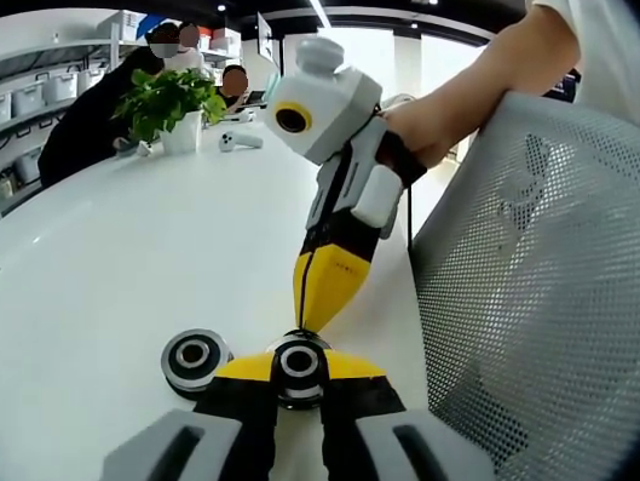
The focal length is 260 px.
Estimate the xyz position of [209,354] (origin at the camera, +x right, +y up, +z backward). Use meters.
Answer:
(-0.059, -0.063, -0.121)

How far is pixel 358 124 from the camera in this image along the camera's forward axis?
156 millimetres

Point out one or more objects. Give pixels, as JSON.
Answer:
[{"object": "grey mesh chair", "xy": [554, 257]}]

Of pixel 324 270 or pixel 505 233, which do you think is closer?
pixel 324 270

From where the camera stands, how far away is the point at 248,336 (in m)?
0.156

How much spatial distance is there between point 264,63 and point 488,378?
598.5cm

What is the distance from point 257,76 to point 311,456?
5959mm

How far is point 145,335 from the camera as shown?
14.4 cm

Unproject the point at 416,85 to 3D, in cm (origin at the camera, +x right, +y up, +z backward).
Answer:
(214.8, 333.4, -453.1)

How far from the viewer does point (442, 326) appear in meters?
0.172

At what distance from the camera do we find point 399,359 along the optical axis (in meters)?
0.142

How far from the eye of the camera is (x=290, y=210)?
322mm

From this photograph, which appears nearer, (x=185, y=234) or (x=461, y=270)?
(x=461, y=270)

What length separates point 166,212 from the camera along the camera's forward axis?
0.317m

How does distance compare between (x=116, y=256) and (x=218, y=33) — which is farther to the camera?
(x=218, y=33)

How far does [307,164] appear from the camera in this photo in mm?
515

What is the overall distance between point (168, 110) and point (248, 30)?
18.225 feet

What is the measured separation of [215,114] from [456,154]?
16.189ft
